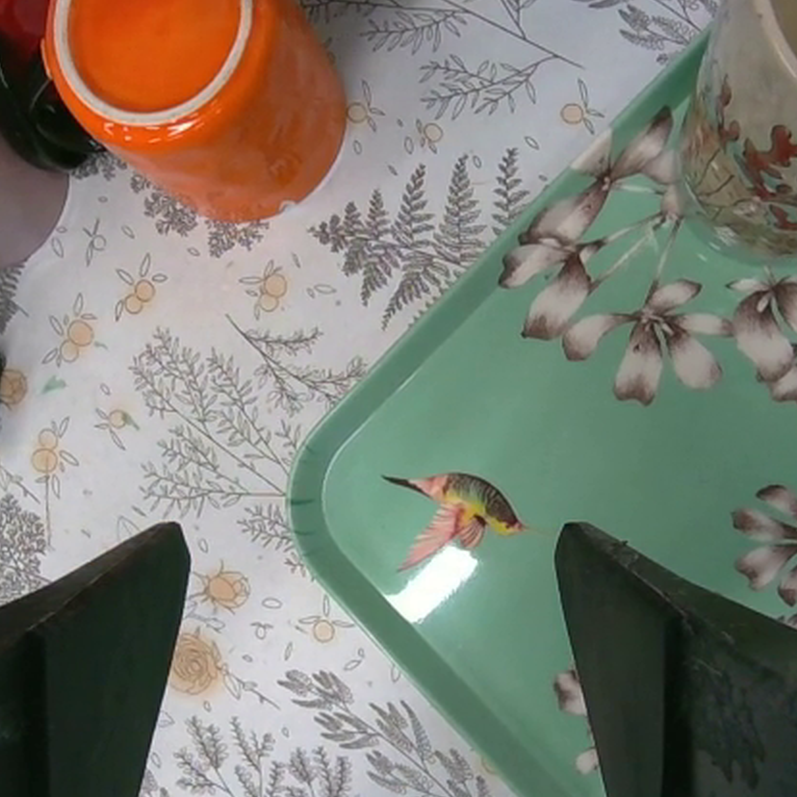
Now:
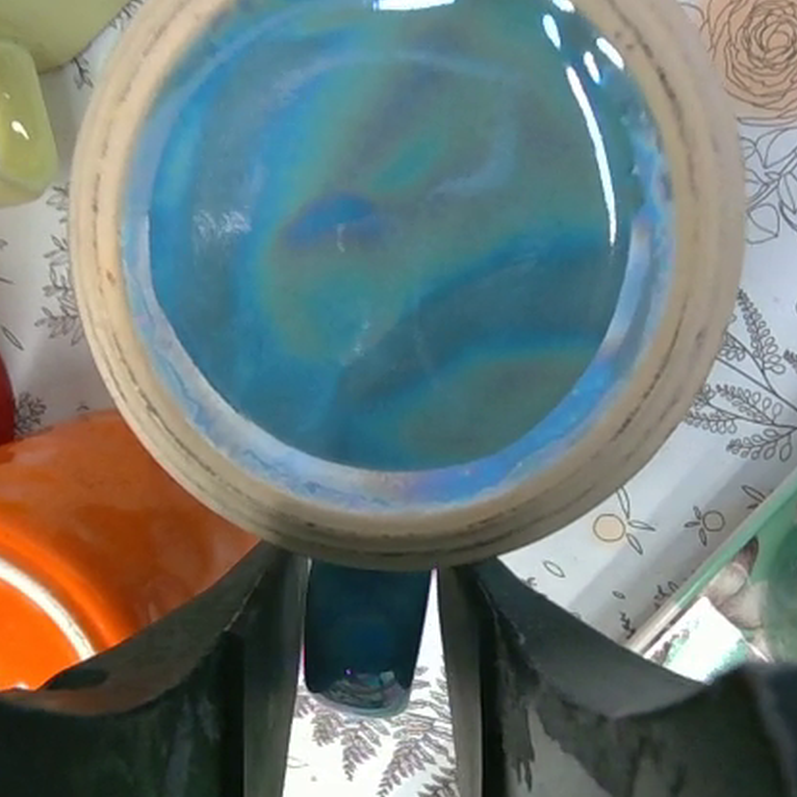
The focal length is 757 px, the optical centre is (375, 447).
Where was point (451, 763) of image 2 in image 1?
[441, 292]
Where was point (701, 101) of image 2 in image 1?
out of view
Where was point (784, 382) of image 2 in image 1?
[697, 15]
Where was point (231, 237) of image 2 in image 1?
out of view
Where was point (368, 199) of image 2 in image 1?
out of view
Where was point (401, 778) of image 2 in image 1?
[403, 305]
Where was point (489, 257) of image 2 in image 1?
out of view
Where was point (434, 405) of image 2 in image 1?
out of view
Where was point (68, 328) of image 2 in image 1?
out of view
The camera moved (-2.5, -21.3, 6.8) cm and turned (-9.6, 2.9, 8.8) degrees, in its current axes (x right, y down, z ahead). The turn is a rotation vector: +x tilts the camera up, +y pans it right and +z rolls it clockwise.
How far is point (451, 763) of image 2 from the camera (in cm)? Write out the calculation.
Same point in image 1: (441, 292)
Lens distortion: small
With the camera's turn undone = (441, 292) rotated by (9.6, -2.9, -8.8) degrees = (369, 149)
Disparity in y = 149 − 763 = -614 px
Pixels from centre = 149 − 447 = -298 px
Depth = (focal length × move down − pixels from centre × move ahead) ÷ disparity = (757 × (-21.3) − (-298) × 6.8) ÷ (-614) = (-16124.1 − (-2026.4)) ÷ (-614) = -14097.7 ÷ (-614) = 23.0 cm
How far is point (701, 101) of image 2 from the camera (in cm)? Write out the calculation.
Same point in image 1: out of view, so can't triangulate
Depth by eye ≈ 8.3 cm
